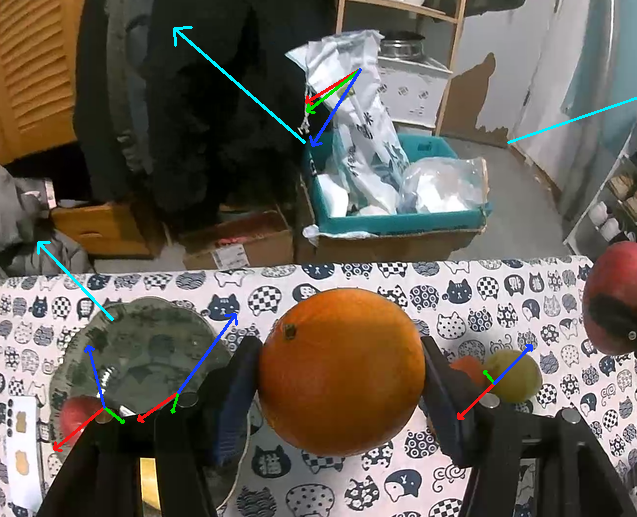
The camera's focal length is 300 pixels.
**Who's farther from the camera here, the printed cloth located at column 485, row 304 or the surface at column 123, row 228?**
surface at column 123, row 228

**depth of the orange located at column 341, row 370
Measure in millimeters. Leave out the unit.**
84

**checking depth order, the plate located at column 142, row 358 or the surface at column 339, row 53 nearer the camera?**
plate located at column 142, row 358

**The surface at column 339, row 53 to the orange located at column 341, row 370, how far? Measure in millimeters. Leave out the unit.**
500

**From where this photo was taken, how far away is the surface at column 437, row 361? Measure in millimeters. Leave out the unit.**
92

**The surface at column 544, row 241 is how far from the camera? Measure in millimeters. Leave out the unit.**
1038

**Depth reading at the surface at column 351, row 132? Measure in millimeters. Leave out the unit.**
480

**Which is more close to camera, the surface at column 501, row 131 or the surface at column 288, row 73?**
surface at column 288, row 73

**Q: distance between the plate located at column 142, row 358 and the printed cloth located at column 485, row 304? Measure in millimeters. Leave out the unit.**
445

